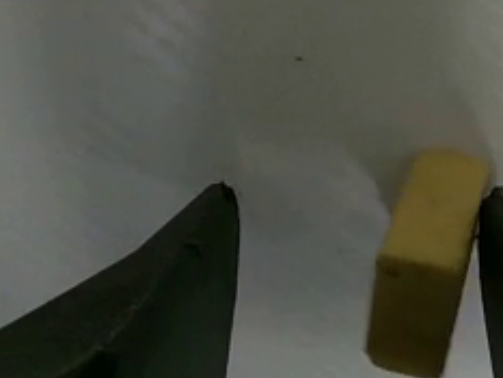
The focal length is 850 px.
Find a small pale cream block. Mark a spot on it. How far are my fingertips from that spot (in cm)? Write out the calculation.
Where the fingertips would meet: at (358, 205), depth ≈ 14.9 cm
Small pale cream block: at (424, 260), depth ≈ 12.3 cm
Forward = object depth - fingertip depth = 12.3 - 14.9 = -2.6 cm
Right of the fingertips ≈ 1.0 cm
Down from the fingertips ≈ 0.4 cm
Total distance = sqrt(forward^2 + right^2 + down^2) = sqrt((-2.6)^2 + 1.0^2 + 0.4^2) = 2.8 cm
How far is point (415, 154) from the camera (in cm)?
14.6
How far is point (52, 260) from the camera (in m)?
0.157
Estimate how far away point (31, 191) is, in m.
0.150
